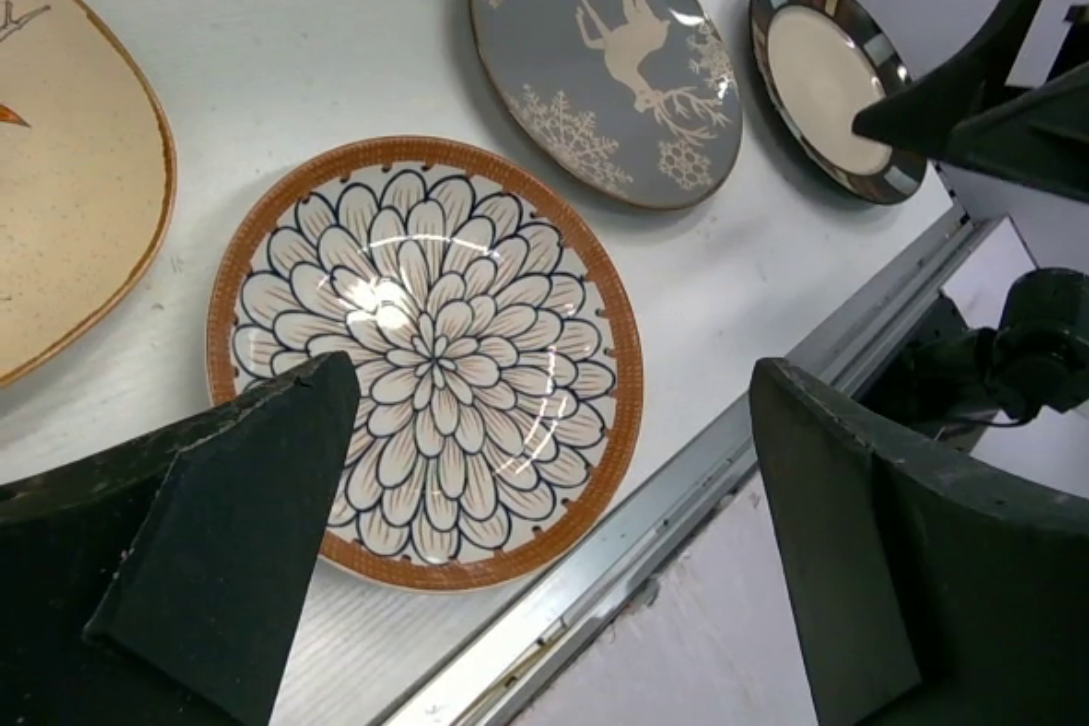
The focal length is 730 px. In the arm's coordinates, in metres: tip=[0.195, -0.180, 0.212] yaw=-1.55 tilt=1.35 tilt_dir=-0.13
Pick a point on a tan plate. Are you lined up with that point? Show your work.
Tan plate: pixel (87, 155)
Where the gripper would land if lowered vertically: (297, 491)
Offset right in the image: about -0.106 m
Offset up in the image: about 0.120 m
Image right, in the arm's axes = (cos(yaw), sin(yaw)) = (cos(-1.55), sin(-1.55)) = (0.021, -1.000)
Image up, in the arm's axes = (-sin(yaw), cos(yaw)) = (1.000, 0.021)
Move = offset right * image right + offset up * image up = -0.106 * (0.021, -1.000) + 0.120 * (1.000, 0.021) = (0.118, 0.109) m
New position = tip + move = (0.195, -0.180) + (0.118, 0.109) = (0.313, -0.071) m
Length of the move = sqrt(0.118^2 + 0.109^2) = 0.161 m
Lined up (within 0.02 m)? 0.161 >= 0.02, so no
